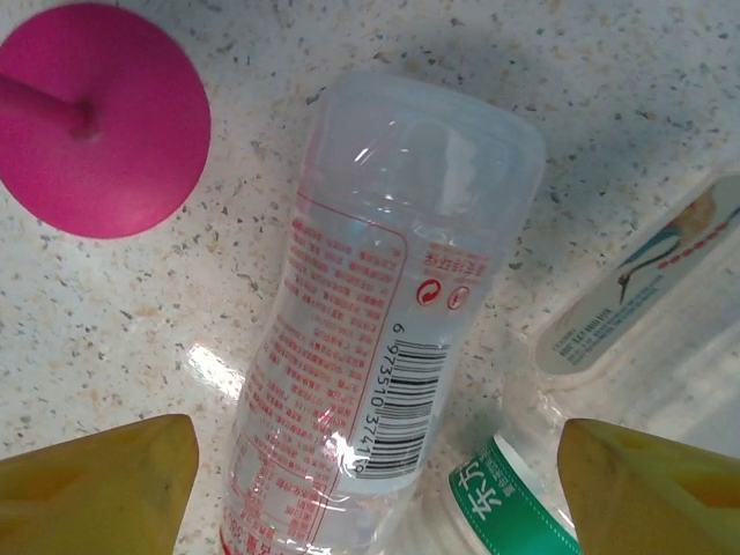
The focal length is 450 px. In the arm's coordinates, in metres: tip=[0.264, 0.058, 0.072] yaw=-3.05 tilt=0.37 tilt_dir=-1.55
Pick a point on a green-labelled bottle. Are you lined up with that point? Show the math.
Green-labelled bottle: at (509, 515)
Going straight down, the gripper lands at: (375, 424)
Offset right in the image: about 0.035 m
Offset up in the image: about -0.031 m
Image right, in the arm's axes = (cos(yaw), sin(yaw)) = (cos(-3.05), sin(-3.05)) = (-0.996, -0.091)
Image up, in the arm's axes = (-sin(yaw), cos(yaw)) = (0.091, -0.996)
Move = offset right * image right + offset up * image up = 0.035 * (-0.996, -0.091) + (-0.031) * (0.091, -0.996) = (-0.038, 0.028) m
Target = tip + move = (0.264, 0.058) + (-0.038, 0.028) = (0.226, 0.086) m
Length of the move = sqrt((-0.038)^2 + 0.028^2) = 0.047 m
Lined up (within 0.02 m)? 0.047 >= 0.02, so no
